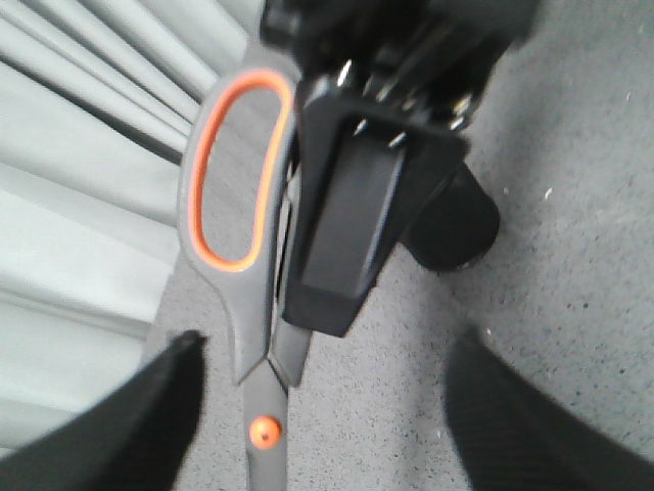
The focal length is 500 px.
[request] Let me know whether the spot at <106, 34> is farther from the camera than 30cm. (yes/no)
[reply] Yes
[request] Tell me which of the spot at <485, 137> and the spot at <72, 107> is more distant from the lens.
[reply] It would be the spot at <72, 107>.
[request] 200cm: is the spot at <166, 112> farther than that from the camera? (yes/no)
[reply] No
